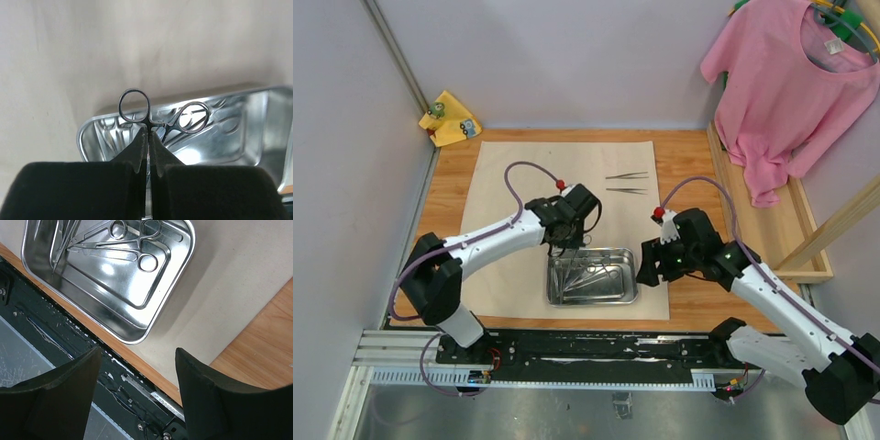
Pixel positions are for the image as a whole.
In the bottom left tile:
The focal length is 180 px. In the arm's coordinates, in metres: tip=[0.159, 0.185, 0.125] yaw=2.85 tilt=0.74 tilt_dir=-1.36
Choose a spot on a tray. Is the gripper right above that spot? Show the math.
Tray: at (158, 289)
Where the gripper would land: (172, 326)
Gap right in the picture: about -0.021 m
Gap up in the picture: about 0.050 m
Picture right, in the arm's axes = (cos(yaw), sin(yaw)) = (cos(2.85), sin(2.85)) = (-0.958, 0.287)
Picture up, in the arm's axes = (-sin(yaw), cos(yaw)) = (-0.287, -0.958)
Move = gap right * picture right + gap up * picture up = -0.021 * (-0.958, 0.287) + 0.050 * (-0.287, -0.958) = (0.006, -0.054) m
New position = tip + move = (0.159, 0.185) + (0.006, -0.054) = (0.165, 0.131) m
Distance to move = sqrt(0.006^2 + (-0.054)^2) = 0.054 m
Lined up (within 0.02 m)? 0.054 >= 0.02, so no
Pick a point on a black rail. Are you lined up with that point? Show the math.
Black rail: at (68, 353)
Where the gripper would land: (172, 326)
Gap right in the picture: about -0.207 m
Gap up in the picture: about -0.075 m
Picture right, in the arm's axes = (cos(yaw), sin(yaw)) = (cos(2.85), sin(2.85)) = (-0.958, 0.287)
Picture up, in the arm's axes = (-sin(yaw), cos(yaw)) = (-0.287, -0.958)
Move = gap right * picture right + gap up * picture up = -0.207 * (-0.958, 0.287) + (-0.075) * (-0.287, -0.958) = (0.220, 0.012) m
New position = tip + move = (0.159, 0.185) + (0.220, 0.012) = (0.379, 0.197) m
Distance to move = sqrt(0.220^2 + 0.012^2) = 0.220 m
Lined up (within 0.02 m)? 0.220 >= 0.02, so no
